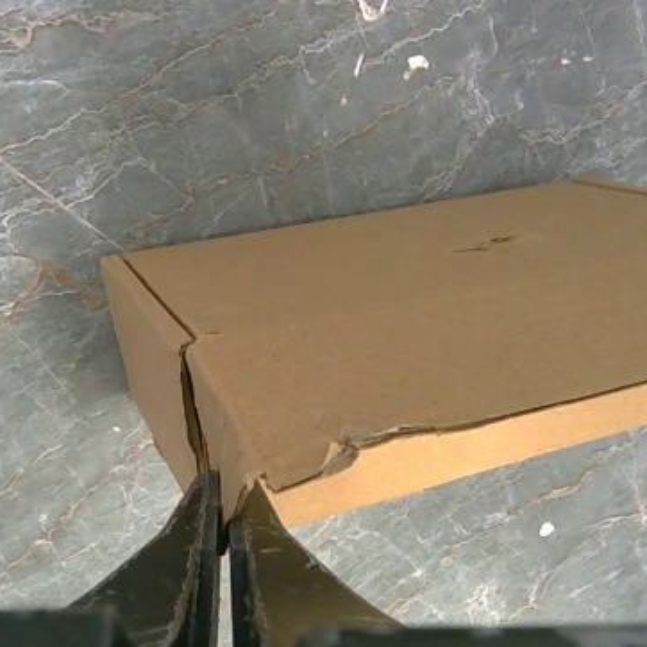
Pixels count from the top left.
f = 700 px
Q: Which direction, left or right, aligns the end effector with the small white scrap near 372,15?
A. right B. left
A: A
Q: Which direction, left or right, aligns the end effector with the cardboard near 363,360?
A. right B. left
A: A
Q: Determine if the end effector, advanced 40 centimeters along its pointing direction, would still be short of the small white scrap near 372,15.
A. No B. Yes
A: A
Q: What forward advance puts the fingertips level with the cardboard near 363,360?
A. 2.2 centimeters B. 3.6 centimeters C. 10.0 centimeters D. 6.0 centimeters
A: A
